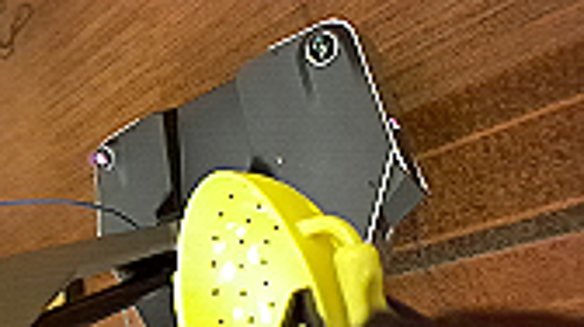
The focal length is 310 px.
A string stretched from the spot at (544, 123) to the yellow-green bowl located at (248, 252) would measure 0.684 m.
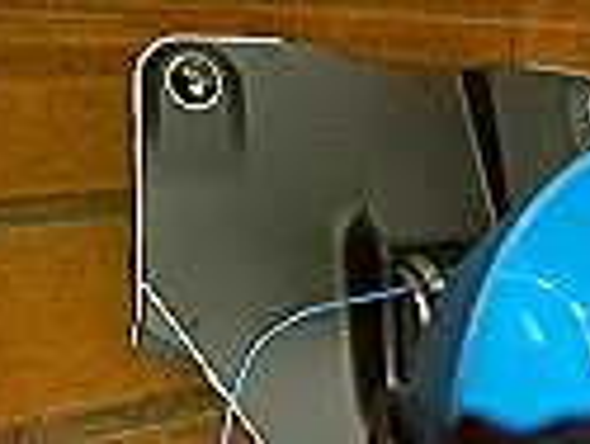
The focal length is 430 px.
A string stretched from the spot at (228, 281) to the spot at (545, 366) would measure 0.291 m.
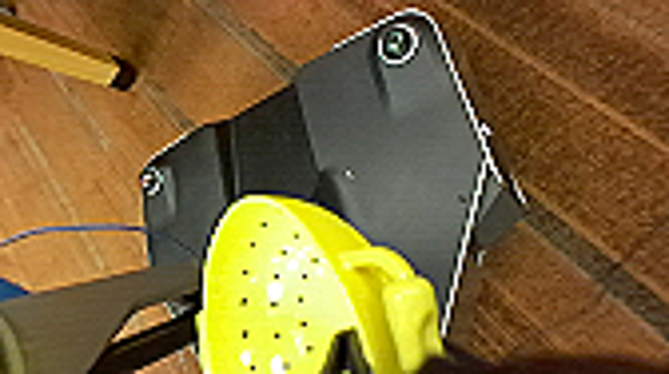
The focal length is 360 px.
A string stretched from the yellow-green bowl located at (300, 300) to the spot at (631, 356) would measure 0.681 m.
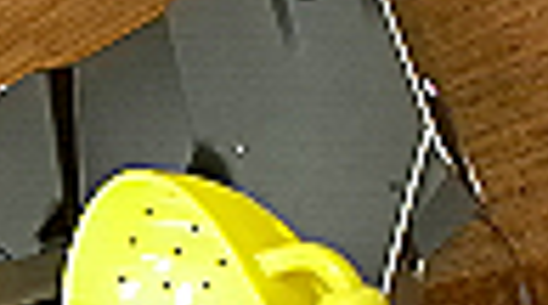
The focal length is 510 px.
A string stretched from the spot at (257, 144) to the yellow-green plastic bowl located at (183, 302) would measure 0.321 m.
